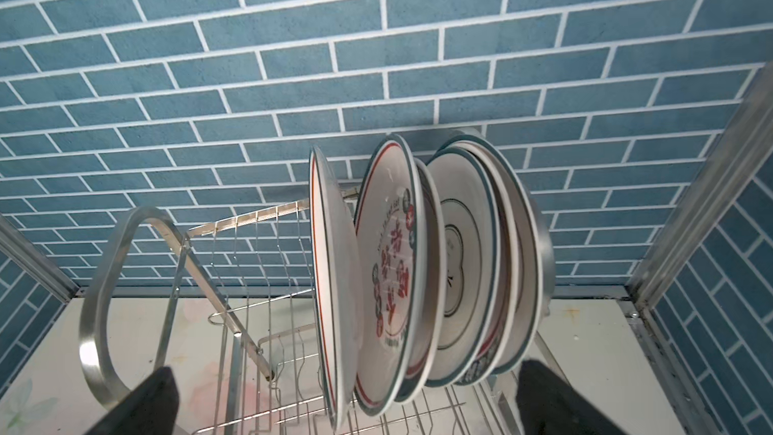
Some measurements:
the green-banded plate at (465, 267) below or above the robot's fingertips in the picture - above
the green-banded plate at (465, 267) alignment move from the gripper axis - 9.7 centimeters to the right / 8.9 centimeters down
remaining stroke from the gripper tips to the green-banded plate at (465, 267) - 15.2 centimeters
